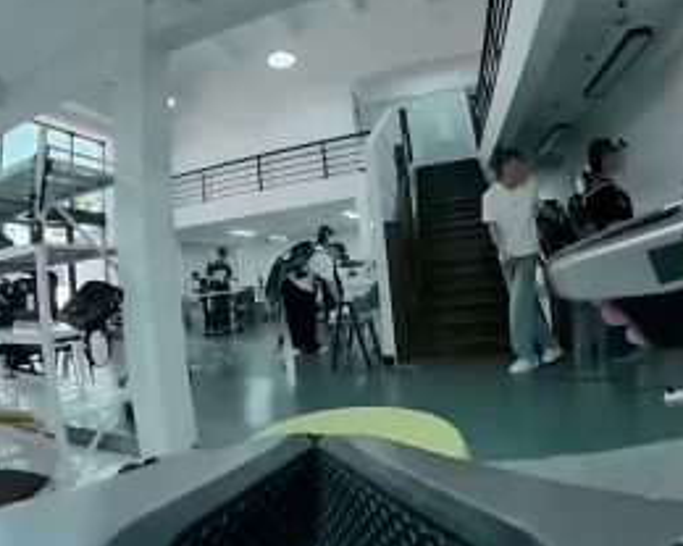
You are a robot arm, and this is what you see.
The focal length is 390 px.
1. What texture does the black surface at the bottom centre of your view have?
A mesh-like grid texture.
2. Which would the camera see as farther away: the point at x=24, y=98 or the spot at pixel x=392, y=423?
point at x=24, y=98
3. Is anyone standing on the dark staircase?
No, the stairs are empty.
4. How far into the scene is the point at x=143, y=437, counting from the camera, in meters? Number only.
1.90
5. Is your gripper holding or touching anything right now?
No object can be seen held or touched by my gripper.
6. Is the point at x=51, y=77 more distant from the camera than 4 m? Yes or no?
no
